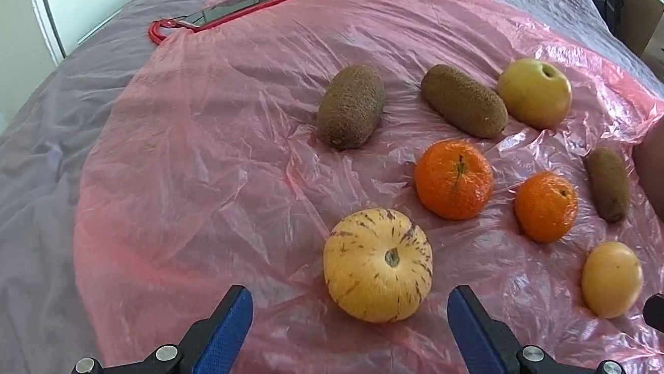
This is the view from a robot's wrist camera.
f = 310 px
> If a divider were set up midway between the red-cased phone and the round pale-yellow striped melon, which compartment would the round pale-yellow striped melon end up in, from the camera's view: left or right?
right
> Tallying items from right to left across the image, does the red-cased phone get tallied before the round pale-yellow striped melon?
no
> Gust hitting the yellow-green apple on its centre-facing side: would it move right or left in the photo?
right
